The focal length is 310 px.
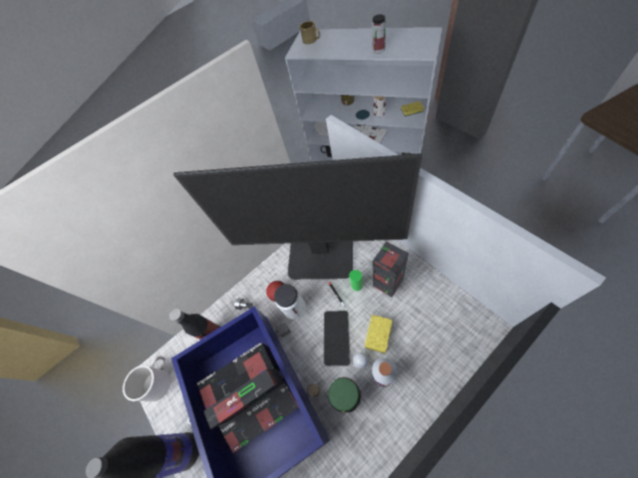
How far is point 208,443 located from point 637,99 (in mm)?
2333

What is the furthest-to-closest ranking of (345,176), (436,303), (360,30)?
(360,30)
(436,303)
(345,176)

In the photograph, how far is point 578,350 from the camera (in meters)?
1.426

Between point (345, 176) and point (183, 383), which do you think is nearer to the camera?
point (345, 176)

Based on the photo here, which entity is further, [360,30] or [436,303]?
[360,30]

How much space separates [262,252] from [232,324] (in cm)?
82.7

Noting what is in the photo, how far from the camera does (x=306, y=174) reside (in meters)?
0.689

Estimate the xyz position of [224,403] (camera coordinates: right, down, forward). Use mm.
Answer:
(-219, 383, 712)

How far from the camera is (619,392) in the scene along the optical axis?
1.324m

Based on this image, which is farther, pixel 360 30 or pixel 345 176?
pixel 360 30

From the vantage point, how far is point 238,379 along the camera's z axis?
2.698ft

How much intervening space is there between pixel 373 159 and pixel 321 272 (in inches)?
18.71

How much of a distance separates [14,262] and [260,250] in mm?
948

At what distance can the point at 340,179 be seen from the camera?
697mm

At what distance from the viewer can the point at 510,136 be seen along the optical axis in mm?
2114

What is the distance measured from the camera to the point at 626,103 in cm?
152.1

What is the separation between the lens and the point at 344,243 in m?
1.052

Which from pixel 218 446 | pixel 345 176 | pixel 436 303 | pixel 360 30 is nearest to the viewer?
pixel 345 176

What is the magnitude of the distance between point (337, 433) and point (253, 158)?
3.218 ft

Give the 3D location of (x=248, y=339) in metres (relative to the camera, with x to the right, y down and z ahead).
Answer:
(-0.217, 0.309, 0.946)

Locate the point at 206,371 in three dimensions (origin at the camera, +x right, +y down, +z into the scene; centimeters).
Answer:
(-33.5, 39.8, 91.7)

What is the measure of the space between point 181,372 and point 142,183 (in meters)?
0.592

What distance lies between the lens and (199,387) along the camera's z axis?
82.8cm
